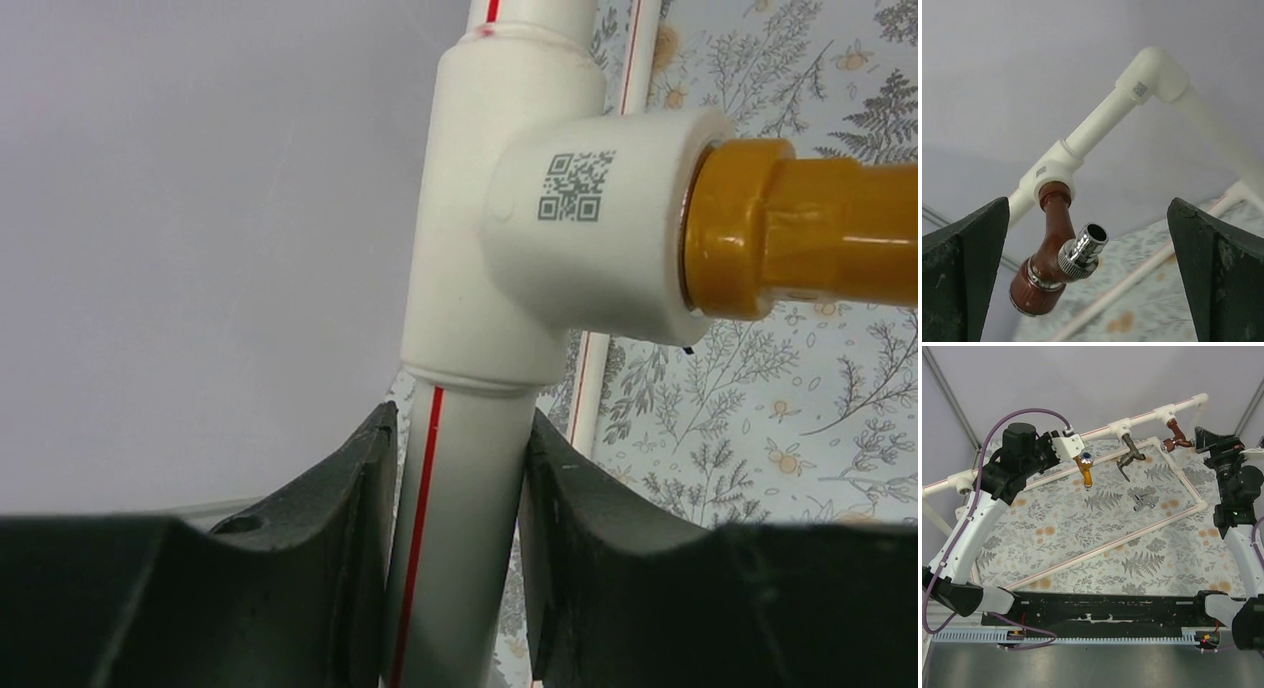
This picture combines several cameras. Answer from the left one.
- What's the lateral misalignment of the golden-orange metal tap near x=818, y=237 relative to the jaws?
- 4.9 centimeters right
